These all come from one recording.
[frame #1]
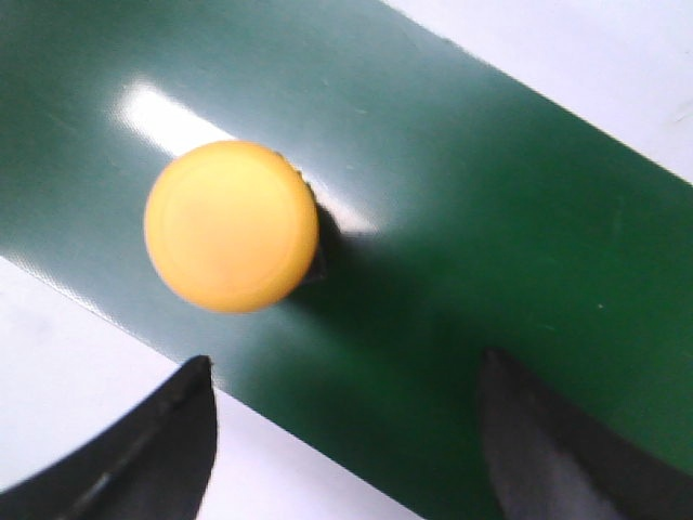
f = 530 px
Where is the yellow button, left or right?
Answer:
left
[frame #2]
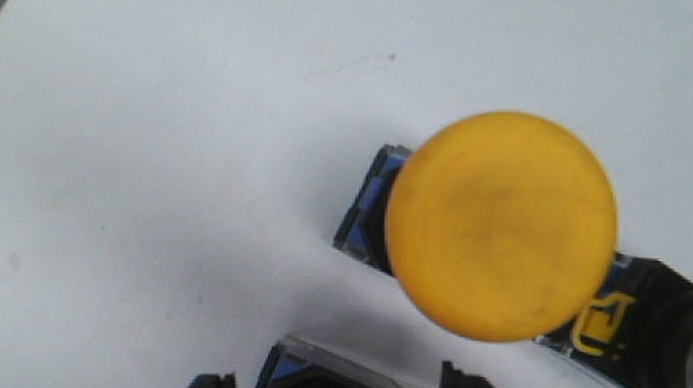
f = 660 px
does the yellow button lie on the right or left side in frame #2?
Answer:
right
